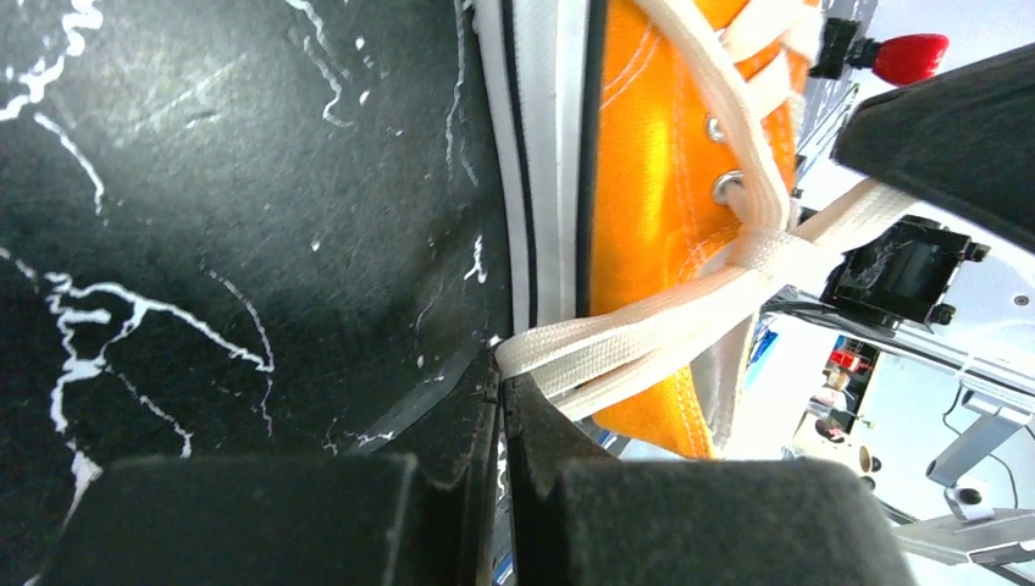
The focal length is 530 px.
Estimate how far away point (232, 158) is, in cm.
8.3
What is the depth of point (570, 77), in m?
0.11
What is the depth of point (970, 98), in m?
0.11
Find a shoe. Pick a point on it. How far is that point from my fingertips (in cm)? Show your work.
Where the fingertips would meet: at (499, 361), depth ≈ 14.9 cm
Shoe: at (648, 128), depth ≈ 11.5 cm
Forward = object depth - fingertip depth = 11.5 - 14.9 = -3.4 cm
Right of the fingertips ≈ 3.3 cm
Down from the fingertips ≈ -5.5 cm
Total distance = √(forward² + right² + down²) = √((-3.4)² + 3.3² + (-5.5)²) = 7.3 cm
